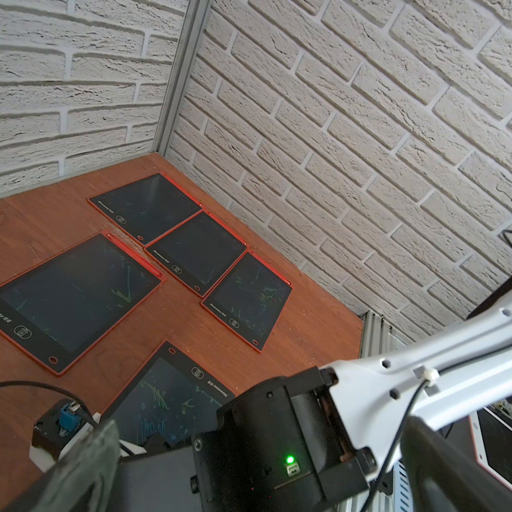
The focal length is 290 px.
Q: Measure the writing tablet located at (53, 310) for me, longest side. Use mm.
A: 212 mm.
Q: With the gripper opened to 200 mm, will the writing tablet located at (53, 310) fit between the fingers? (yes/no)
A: Yes.
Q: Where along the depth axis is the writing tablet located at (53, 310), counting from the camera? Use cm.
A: 40.1 cm.
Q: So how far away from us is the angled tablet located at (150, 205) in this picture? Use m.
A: 0.623 m.
